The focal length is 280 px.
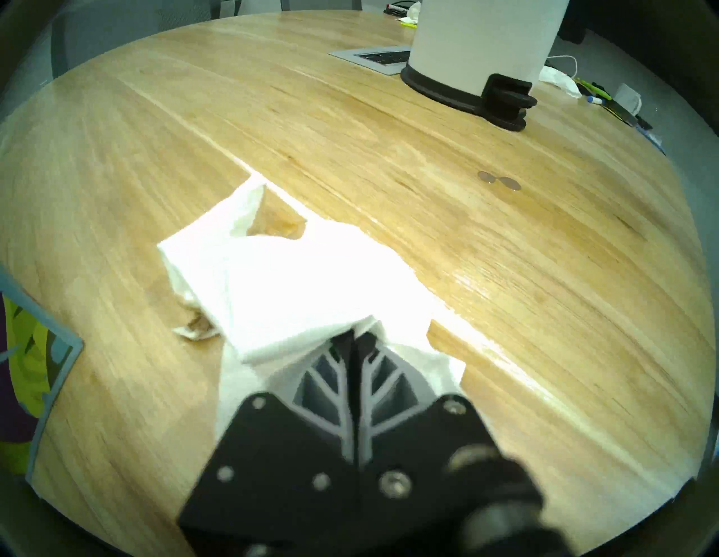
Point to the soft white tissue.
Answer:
(288, 280)

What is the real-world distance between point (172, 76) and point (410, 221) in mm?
345

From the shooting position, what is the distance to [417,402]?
2.93 inches

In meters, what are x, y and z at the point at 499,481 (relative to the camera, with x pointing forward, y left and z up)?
(0.046, -0.028, -0.040)

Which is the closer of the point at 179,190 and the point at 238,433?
the point at 238,433

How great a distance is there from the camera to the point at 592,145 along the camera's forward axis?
33.9 centimetres

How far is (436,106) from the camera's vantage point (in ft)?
0.966

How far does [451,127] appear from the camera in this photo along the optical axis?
0.870 feet

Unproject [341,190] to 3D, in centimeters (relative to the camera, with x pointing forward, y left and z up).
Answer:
(17.7, 1.0, 5.6)

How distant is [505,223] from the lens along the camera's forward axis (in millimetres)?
184

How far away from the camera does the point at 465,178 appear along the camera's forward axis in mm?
209

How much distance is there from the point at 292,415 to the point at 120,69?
1.764 feet

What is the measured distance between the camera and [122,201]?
14.7 centimetres

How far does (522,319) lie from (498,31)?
299 millimetres

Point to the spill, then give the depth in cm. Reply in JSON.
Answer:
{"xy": [511, 183], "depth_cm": 21.8}

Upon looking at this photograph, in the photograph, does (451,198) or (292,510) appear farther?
(451,198)

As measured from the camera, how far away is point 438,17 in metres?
0.255

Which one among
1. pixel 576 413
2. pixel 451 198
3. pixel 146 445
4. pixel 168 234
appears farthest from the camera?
pixel 451 198

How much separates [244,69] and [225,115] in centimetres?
14.0
